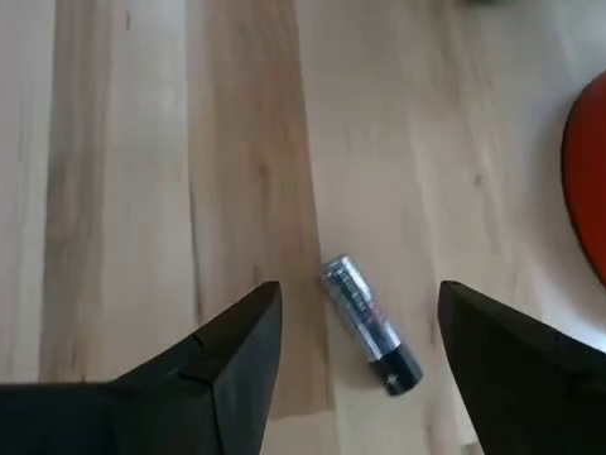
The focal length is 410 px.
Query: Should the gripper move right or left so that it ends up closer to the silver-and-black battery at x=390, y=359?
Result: Right.
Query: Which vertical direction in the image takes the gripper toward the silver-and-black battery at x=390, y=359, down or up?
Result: Down.
